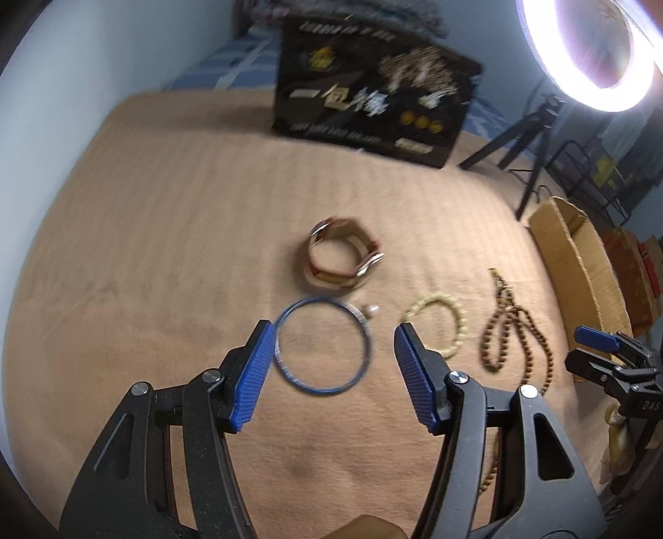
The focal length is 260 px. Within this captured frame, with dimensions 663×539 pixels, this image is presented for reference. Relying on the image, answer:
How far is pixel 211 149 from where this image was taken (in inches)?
9.77

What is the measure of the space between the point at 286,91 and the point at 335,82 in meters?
0.057

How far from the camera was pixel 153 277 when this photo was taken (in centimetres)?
16.6

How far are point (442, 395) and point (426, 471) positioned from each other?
134 millimetres

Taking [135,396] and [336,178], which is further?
[336,178]

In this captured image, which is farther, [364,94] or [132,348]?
[364,94]

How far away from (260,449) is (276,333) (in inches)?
3.25

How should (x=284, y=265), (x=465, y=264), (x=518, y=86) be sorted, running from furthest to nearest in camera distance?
(x=518, y=86)
(x=465, y=264)
(x=284, y=265)

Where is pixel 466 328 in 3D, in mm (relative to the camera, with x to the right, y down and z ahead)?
(118, 59, 199)

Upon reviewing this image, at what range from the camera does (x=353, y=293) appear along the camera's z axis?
0.646 ft

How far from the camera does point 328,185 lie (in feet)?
0.823

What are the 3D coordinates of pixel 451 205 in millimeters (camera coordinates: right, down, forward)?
(142, -67, 278)

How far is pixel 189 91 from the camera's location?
30.4 centimetres

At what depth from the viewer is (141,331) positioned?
14.4 cm

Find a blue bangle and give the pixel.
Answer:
[322,345]

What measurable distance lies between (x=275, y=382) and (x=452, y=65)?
0.357m

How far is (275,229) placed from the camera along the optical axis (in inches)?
8.34

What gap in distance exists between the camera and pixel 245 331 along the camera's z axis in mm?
165
